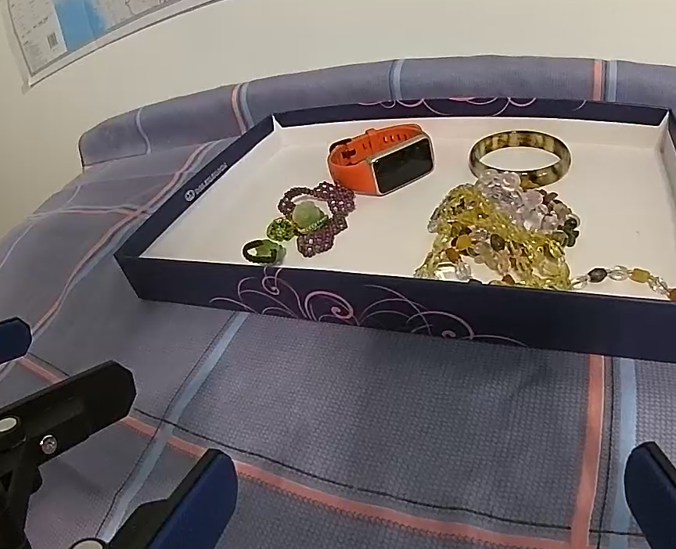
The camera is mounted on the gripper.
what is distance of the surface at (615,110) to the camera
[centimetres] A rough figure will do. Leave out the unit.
26

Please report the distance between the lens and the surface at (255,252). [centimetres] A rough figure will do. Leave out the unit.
26

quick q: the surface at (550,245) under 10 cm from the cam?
no

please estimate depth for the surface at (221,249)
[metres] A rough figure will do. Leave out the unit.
0.28

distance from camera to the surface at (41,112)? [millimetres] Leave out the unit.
659

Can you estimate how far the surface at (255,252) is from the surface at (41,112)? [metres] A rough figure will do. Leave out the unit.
0.66

